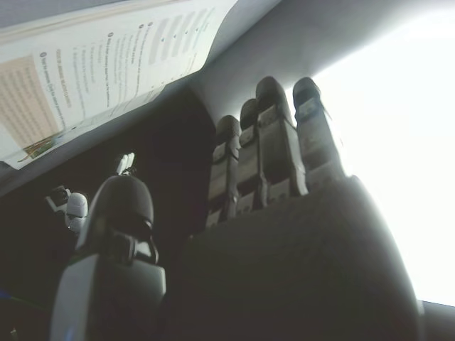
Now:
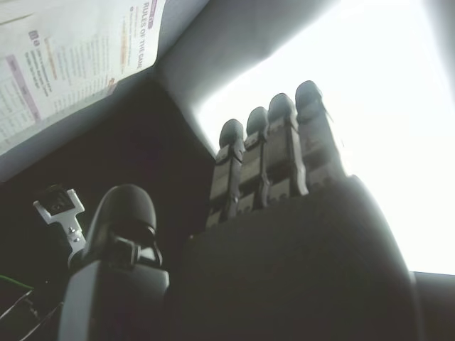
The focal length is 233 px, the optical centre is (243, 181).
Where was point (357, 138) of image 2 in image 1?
[395, 163]
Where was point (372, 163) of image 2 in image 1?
[408, 188]
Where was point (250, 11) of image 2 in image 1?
[297, 32]
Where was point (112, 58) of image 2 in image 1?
[169, 71]
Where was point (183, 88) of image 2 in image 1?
[219, 100]
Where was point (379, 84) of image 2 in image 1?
[425, 111]
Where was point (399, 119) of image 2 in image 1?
[442, 147]
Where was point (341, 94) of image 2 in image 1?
[383, 118]
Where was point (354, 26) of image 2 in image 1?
[403, 53]
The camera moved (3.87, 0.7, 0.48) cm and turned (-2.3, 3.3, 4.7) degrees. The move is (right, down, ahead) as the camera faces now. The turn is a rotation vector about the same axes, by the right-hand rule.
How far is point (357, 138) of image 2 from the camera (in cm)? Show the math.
In image 1: (395, 163)
Lens distortion: small
With the camera's turn undone = (395, 163) rotated by (2.3, -3.3, -4.7) degrees = (375, 143)
Shift in x = 375 - 357 = 18 px
Pixels from centre = 375 - 243 = 132 px
Depth = (focal length · move right - pixels from centre · move ahead) / shift = (233 · 3.87 - 132 · 0.48) / 18 = (901.71 - 63.36) / 18 = 838.35 / 18 = 46.6 cm
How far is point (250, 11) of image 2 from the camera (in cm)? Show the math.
In image 1: (297, 32)
Lens distortion: small
With the camera's turn undone = (297, 32) rotated by (2.3, -3.3, -4.7) degrees = (271, 17)
Shift in x = 271 - 250 = 21 px
Pixels from centre = 271 - 243 = 28 px
Depth = (focal length · move right - pixels from centre · move ahead) / shift = (233 · 3.87 - 28 · 0.48) / 21 = (901.71 - 13.44) / 21 = 888.27 / 21 = 42.3 cm
